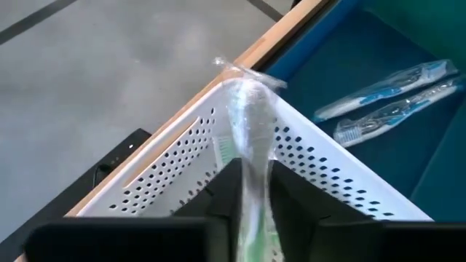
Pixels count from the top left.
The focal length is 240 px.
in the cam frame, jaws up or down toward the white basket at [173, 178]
Camera frame says down.
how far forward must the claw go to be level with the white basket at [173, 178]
I'd say 72 millimeters.
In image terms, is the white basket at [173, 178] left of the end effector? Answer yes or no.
yes
